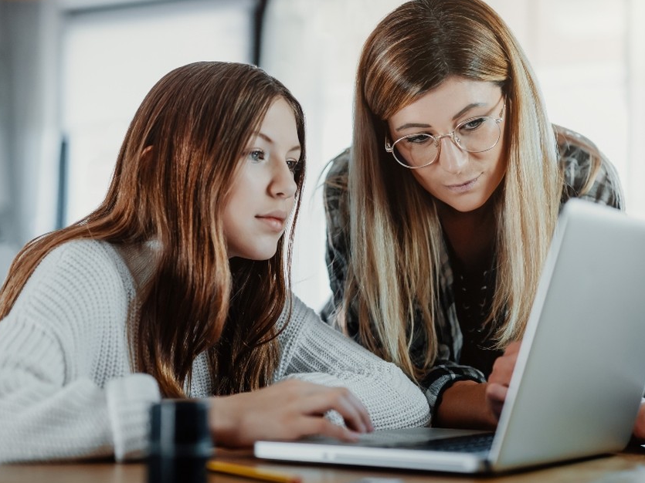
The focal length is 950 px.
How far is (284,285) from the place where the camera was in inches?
55.6

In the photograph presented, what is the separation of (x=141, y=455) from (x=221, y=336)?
474 millimetres

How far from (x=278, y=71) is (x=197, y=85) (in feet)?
9.25

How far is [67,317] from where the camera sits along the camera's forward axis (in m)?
1.02

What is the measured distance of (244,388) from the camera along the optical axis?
1.34m

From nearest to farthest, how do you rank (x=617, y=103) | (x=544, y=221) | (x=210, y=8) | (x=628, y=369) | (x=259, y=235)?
(x=628, y=369), (x=259, y=235), (x=544, y=221), (x=617, y=103), (x=210, y=8)

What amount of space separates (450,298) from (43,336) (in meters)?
0.87

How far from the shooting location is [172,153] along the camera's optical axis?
1236 millimetres

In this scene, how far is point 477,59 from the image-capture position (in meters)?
1.53

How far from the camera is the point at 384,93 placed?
156cm

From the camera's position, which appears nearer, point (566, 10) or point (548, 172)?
point (548, 172)

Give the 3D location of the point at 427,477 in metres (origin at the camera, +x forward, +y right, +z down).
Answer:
(0.81, 0.09, 0.20)

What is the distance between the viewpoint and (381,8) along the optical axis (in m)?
3.97

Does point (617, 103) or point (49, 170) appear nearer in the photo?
point (617, 103)

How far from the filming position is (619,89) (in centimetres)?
360

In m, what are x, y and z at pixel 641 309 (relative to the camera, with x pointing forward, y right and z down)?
(0.97, 0.33, 0.07)

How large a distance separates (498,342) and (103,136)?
319 centimetres

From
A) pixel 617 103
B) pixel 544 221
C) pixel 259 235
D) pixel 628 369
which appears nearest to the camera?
pixel 628 369

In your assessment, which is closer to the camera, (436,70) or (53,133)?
(436,70)

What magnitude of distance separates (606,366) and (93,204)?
12.4 feet

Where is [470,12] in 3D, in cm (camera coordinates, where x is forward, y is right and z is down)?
(158, 25, -38)

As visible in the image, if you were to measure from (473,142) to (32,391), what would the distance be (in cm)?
89

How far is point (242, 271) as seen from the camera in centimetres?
142
